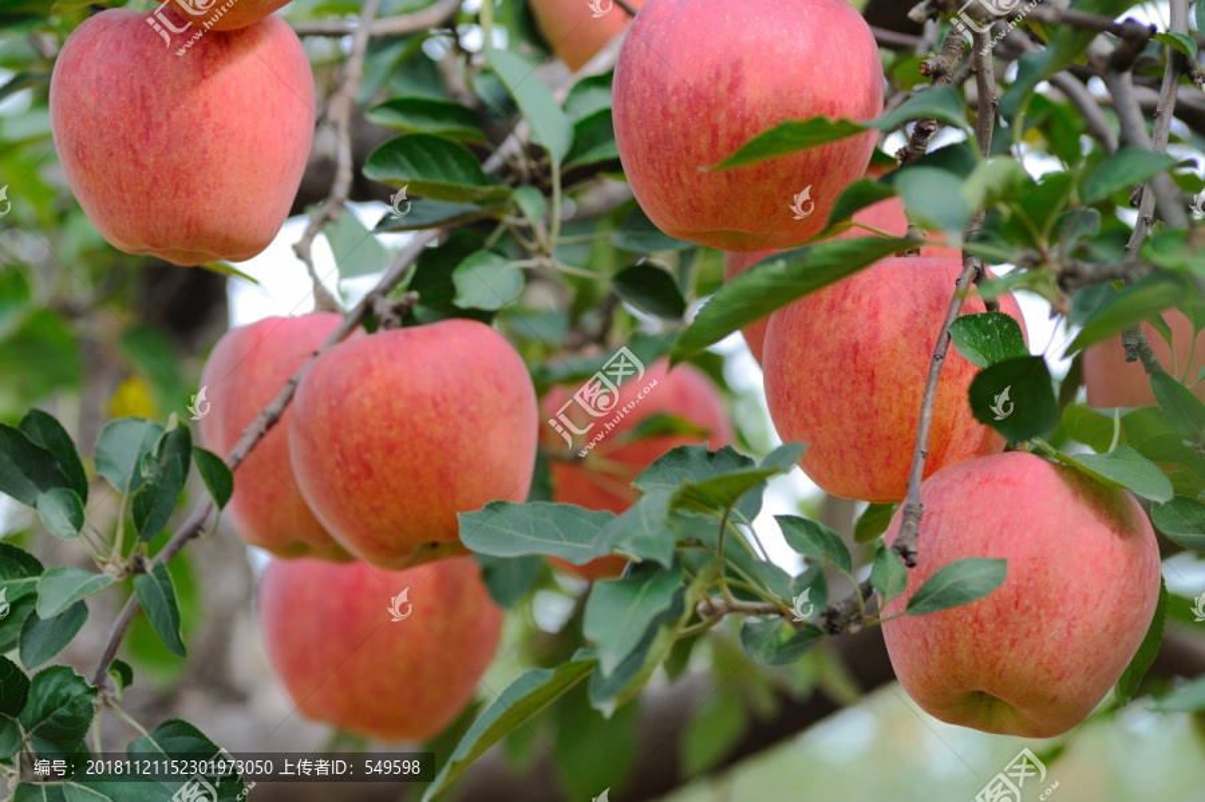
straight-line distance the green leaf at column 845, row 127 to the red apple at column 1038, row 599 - 0.162 metres
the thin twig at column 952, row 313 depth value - 0.527 metres
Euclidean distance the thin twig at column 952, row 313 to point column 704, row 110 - 0.105 metres
